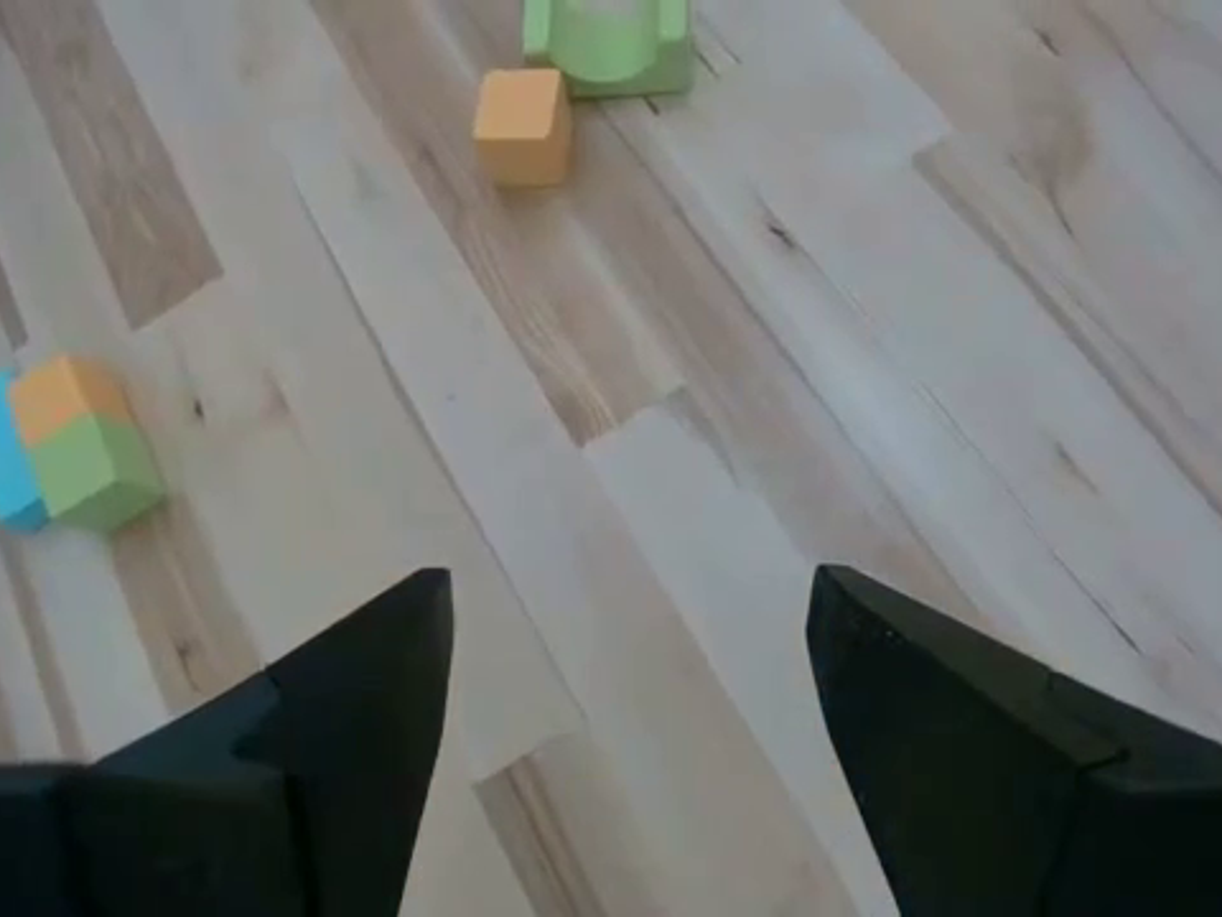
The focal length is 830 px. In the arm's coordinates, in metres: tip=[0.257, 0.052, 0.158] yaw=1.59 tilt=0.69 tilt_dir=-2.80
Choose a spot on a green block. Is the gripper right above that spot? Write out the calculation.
Green block: at (604, 39)
Going straight down, the gripper lands at: (723, 665)
Offset right in the picture ≈ -0.031 m
Offset up in the picture ≈ 0.232 m
Picture right, in the arm's axes = (cos(yaw), sin(yaw)) = (cos(1.59), sin(1.59)) = (-0.019, 1.000)
Picture up, in the arm's axes = (-sin(yaw), cos(yaw)) = (-1.000, -0.019)
Move = offset right × picture right + offset up × picture up = -0.031 × (-0.019, 1.000) + 0.232 × (-1.000, -0.019) = (-0.231, -0.035) m
Target = tip + move = (0.257, 0.052) + (-0.231, -0.035) = (0.026, 0.017) m
Distance to move = √((-0.231)² + (-0.035)²) = 0.234 m
Lined up (within 0.02 m)? 0.234 ≥ 0.02, so no
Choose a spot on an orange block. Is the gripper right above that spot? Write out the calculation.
Orange block: at (523, 126)
Going straight down, the gripper lands at: (723, 665)
Offset right in the picture ≈ -0.057 m
Offset up in the picture ≈ 0.186 m
Picture right, in the arm's axes = (cos(yaw), sin(yaw)) = (cos(1.59), sin(1.59)) = (-0.019, 1.000)
Picture up, in the arm's axes = (-sin(yaw), cos(yaw)) = (-1.000, -0.019)
Move = offset right × picture right + offset up × picture up = -0.057 × (-0.019, 1.000) + 0.186 × (-1.000, -0.019) = (-0.185, -0.061) m
Target = tip + move = (0.257, 0.052) + (-0.185, -0.061) = (0.072, -0.009) m
Distance to move = √((-0.185)² + (-0.061)²) = 0.195 m
Lined up (within 0.02 m)? 0.195 ≥ 0.02, so no
